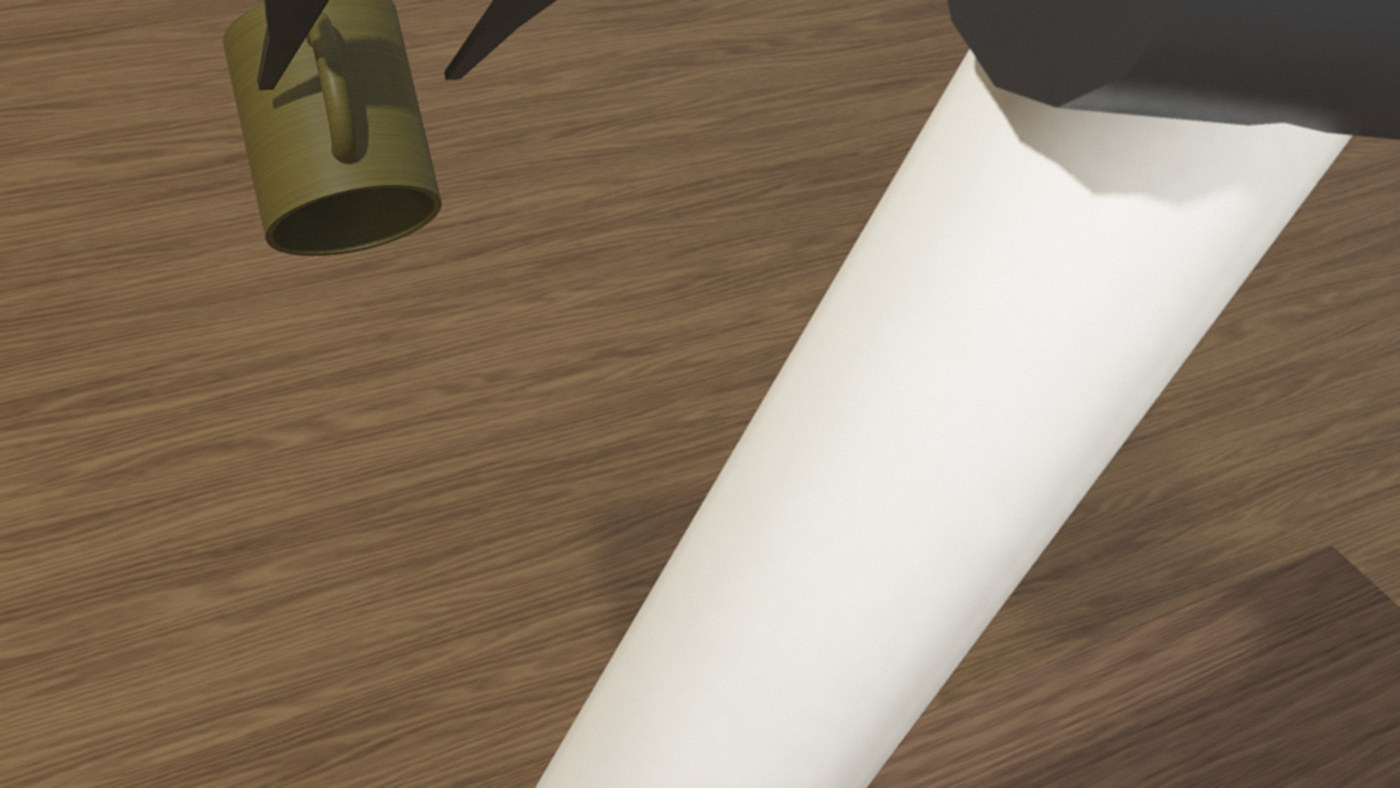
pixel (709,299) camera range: 112.0in
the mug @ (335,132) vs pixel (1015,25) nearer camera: Pixel (1015,25)
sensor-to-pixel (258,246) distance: 104.7in
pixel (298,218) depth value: 44.4in
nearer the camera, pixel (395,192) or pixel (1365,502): Pixel (395,192)
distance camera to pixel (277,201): 42.5in
